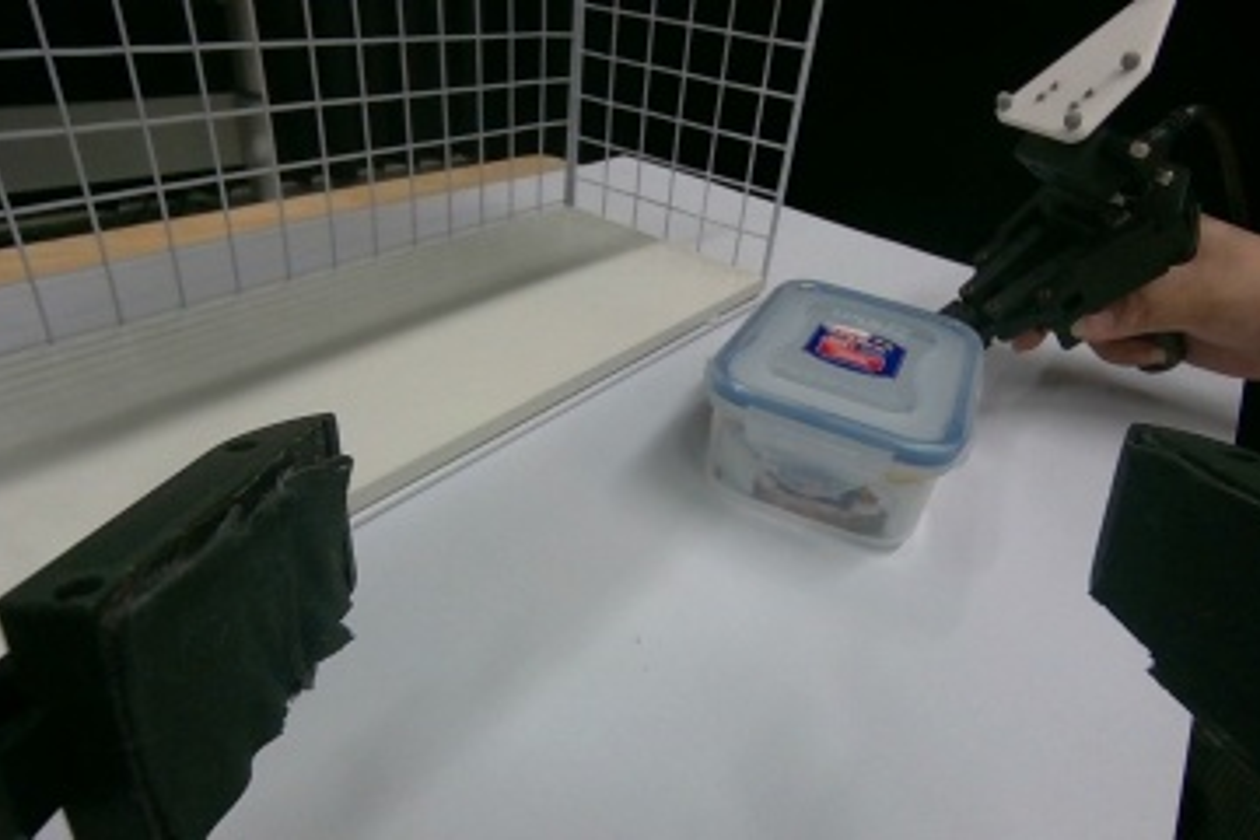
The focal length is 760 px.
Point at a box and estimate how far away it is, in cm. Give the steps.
Pixel: (845, 376)
Edges: (709, 364), (964, 449)
Size in pixels = sqrt((964 - 709)^2 + (449 - 364)^2) = 269 px
Physical size ≈ 9.2 cm
Depth = focal length * physical size / size in pixels = 760 * 9.2 / 269 = 26.0 cm
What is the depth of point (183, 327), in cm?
32.6
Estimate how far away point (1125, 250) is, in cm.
31.8
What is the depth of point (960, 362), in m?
0.301
